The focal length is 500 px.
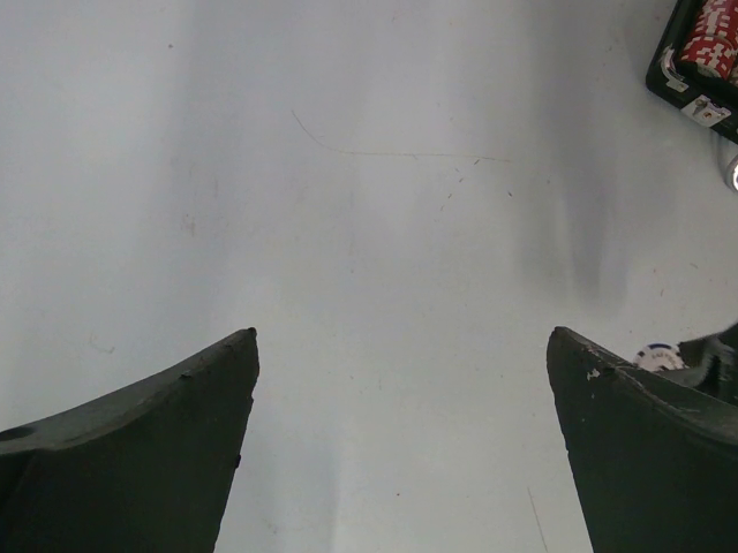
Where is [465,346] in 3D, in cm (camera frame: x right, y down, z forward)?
(6.8, 4.9, 34.6)

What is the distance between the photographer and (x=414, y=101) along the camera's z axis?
1.196 ft

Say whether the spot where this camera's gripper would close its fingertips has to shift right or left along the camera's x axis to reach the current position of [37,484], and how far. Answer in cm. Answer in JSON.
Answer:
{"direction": "left", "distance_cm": 5.1}

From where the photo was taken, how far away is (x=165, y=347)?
32.6cm

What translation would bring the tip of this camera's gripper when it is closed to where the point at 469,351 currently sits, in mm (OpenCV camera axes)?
(62, 34, 197)

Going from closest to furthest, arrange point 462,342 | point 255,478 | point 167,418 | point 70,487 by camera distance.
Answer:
1. point 70,487
2. point 167,418
3. point 255,478
4. point 462,342

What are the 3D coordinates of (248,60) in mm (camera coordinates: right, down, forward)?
(-84, -152, 355)

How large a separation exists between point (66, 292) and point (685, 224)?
448mm

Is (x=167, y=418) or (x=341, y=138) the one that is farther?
(x=341, y=138)

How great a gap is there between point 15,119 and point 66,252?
0.09m

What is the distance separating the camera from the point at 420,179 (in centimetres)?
35.8

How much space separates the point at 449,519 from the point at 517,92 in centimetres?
31.5

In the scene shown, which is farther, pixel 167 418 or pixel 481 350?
pixel 481 350

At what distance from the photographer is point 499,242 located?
1.174 feet

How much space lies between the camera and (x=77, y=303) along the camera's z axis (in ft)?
1.06

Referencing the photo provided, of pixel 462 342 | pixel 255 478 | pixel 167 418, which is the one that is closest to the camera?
pixel 167 418

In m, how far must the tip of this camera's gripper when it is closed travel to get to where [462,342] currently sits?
0.21

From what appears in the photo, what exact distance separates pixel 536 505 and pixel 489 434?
0.196 feet

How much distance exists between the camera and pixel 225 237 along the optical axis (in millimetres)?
338

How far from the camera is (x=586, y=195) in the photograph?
0.37m

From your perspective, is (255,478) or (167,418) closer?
(167,418)

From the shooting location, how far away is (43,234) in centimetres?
32.7

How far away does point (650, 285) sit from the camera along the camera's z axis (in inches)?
14.44

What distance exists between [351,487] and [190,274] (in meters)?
0.17

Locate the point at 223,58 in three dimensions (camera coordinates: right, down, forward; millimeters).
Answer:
(-101, -153, 354)

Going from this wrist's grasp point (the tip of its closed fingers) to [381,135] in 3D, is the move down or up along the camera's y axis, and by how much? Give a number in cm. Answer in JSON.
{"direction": "up", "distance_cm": 12.1}

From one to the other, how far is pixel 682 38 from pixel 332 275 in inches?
12.85
